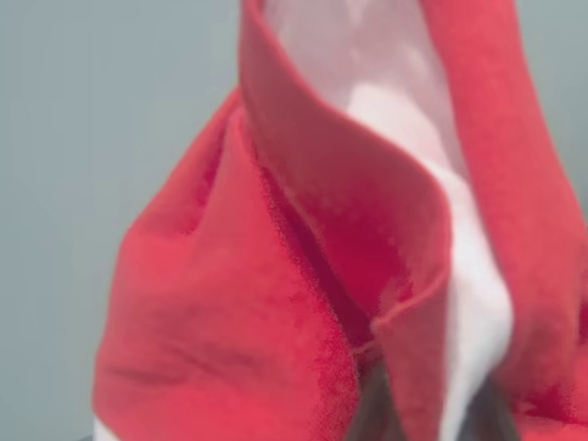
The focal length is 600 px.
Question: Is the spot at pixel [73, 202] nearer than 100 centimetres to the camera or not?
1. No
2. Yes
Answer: 2. Yes

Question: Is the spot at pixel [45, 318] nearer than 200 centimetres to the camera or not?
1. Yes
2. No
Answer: 1. Yes

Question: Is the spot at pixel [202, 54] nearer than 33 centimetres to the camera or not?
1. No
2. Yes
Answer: 1. No

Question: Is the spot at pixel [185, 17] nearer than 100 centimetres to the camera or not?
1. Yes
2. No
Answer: 1. Yes

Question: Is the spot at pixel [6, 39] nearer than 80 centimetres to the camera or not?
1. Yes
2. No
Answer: 1. Yes

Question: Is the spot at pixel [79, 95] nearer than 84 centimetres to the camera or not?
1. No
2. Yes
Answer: 2. Yes

